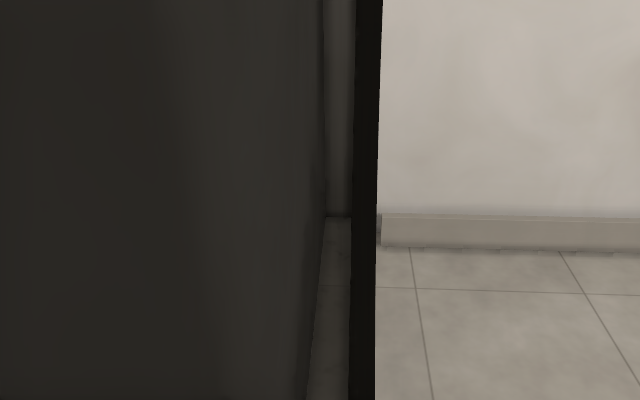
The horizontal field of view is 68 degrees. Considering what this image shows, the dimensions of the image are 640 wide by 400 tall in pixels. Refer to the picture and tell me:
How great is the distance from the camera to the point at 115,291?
202 millimetres

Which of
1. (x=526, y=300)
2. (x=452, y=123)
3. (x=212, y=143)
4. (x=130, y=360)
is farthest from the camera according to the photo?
(x=452, y=123)

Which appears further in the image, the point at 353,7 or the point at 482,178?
the point at 482,178

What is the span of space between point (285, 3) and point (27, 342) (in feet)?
2.027

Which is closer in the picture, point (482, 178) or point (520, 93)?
point (520, 93)

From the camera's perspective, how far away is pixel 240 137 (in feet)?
1.380

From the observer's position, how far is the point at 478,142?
1526 mm

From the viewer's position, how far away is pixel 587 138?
4.904 ft

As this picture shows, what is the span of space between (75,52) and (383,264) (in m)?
1.451

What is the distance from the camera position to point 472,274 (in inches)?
59.63

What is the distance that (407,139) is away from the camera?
60.51 inches

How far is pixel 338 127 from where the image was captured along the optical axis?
1.639m

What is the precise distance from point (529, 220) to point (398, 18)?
77.1 cm

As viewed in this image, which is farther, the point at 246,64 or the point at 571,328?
the point at 571,328

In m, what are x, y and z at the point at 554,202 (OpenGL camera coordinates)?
(0.794, -0.008, -1.616)

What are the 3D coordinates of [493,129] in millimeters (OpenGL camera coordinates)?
(545, 222, -1501)

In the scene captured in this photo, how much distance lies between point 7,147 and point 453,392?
3.874 ft

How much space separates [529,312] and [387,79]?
0.795 meters

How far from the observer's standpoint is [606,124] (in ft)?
4.817

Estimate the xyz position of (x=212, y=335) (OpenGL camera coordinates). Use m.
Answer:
(-0.078, -0.098, -0.347)

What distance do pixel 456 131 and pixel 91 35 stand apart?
143.8 cm

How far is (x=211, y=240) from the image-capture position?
339mm

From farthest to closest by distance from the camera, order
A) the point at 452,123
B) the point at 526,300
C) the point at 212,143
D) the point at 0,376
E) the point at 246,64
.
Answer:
the point at 452,123, the point at 526,300, the point at 246,64, the point at 212,143, the point at 0,376
